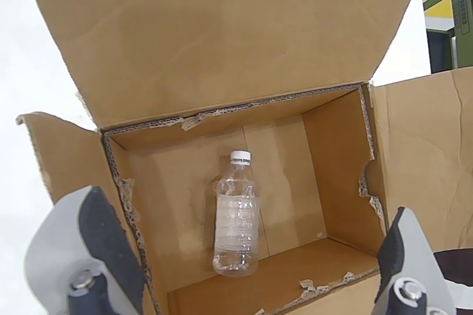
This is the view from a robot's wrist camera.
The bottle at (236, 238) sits 38.6 centimetres from the camera.
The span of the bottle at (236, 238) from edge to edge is 5.8 centimetres.
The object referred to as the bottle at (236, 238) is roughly 17.7 centimetres long.
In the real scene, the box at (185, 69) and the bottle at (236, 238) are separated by 22.7 centimetres, point to point.
